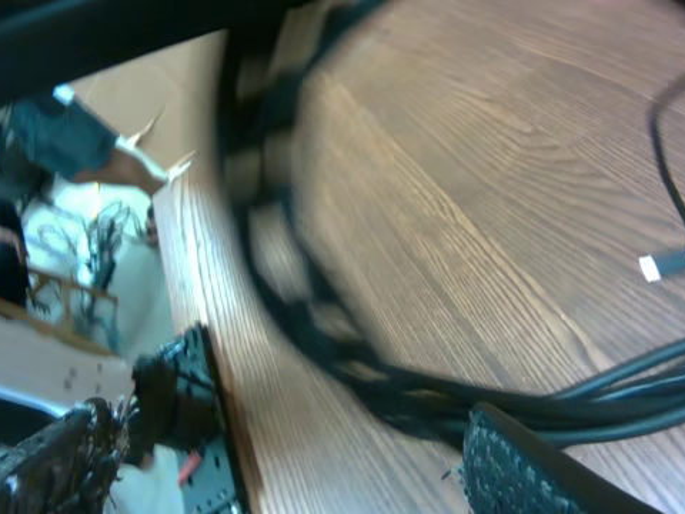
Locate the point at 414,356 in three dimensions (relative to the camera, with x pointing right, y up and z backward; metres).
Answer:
(0.072, -0.101, -0.483)

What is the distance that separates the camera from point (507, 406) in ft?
1.378

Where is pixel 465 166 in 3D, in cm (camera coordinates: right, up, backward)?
(14.7, 10.9, -57.3)

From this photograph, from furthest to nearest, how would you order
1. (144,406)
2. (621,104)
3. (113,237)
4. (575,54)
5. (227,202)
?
(113,237) → (227,202) → (575,54) → (621,104) → (144,406)

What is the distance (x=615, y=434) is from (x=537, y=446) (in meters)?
0.361

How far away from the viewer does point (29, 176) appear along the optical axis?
2.809 metres

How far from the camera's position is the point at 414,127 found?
2.130 feet

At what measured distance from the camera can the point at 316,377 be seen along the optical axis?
52.7cm

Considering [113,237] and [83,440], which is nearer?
[83,440]

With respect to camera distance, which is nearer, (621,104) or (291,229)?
(621,104)

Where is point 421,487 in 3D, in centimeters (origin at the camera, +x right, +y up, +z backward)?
(6.9, -20.5, -41.9)

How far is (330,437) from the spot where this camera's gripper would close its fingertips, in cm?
41.8

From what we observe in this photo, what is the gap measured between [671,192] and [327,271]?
0.360m

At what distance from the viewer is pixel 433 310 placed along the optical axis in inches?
19.66

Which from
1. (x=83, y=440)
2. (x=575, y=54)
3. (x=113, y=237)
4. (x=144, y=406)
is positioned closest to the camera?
(x=83, y=440)

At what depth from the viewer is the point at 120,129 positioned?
2.684ft

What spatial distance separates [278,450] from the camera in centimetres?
50.3

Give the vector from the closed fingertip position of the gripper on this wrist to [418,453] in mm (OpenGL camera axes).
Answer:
(79, -147, -340)

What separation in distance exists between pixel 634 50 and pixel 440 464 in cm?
49.2

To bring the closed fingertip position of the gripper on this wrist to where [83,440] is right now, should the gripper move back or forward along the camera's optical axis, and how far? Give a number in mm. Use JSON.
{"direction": "back", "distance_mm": 22}

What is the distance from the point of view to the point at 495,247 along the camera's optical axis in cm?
50.1

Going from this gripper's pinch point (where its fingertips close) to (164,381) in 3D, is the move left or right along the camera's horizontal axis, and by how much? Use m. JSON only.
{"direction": "left", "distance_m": 0.174}

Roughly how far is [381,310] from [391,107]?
327mm

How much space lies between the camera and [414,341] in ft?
1.612

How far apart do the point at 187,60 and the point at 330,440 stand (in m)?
0.673

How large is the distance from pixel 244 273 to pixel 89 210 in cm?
282.3

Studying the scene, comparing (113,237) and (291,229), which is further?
(113,237)
